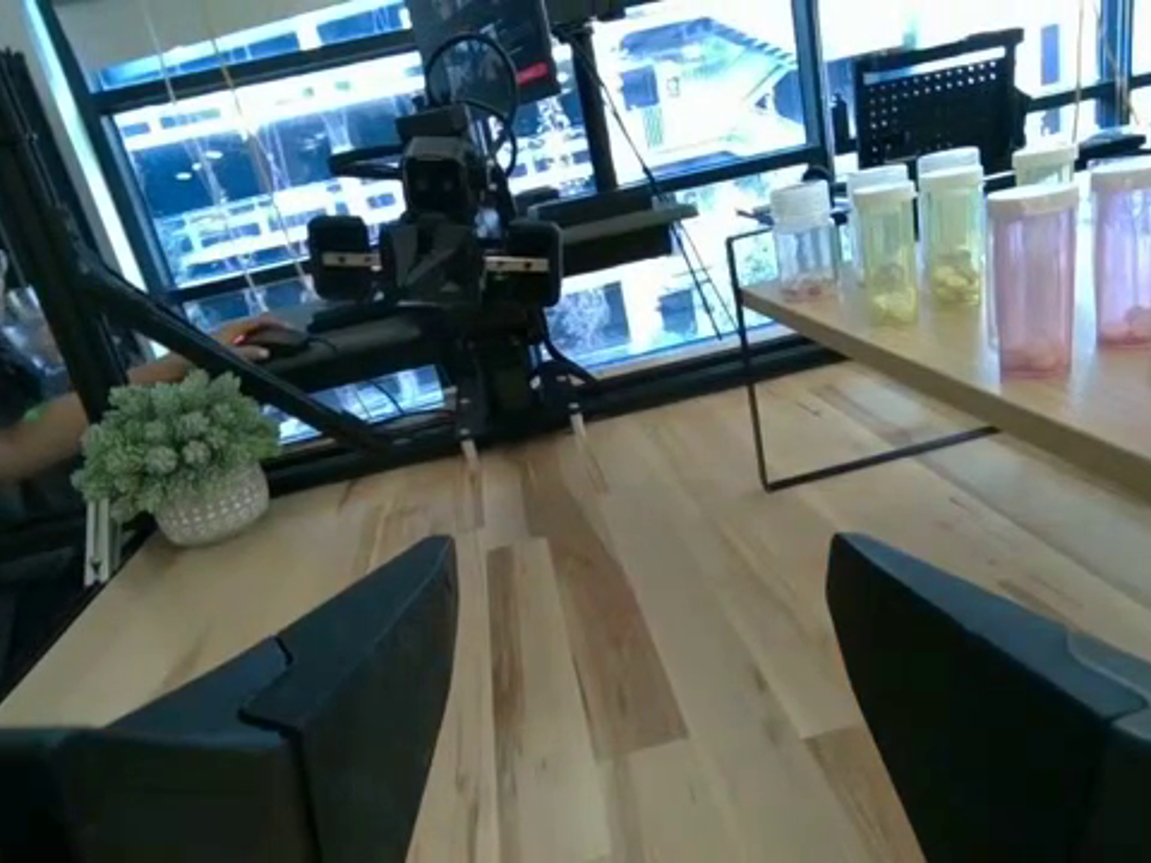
How long is the pink bottle at (1032, 212) from one end to the other?
A: 9.0 cm
B: 6.4 cm
B
How distant is the pink bottle at (1032, 212) from the white cap at (1145, 171)?
A: 4.1 cm
B: 17.0 cm
C: 2.0 cm
D: 8.4 cm
A
camera to the white cap at (1145, 171) distance pls
A: 86.8 cm
B: 25.1 cm
C: 13.5 cm
D: 46.7 cm
B
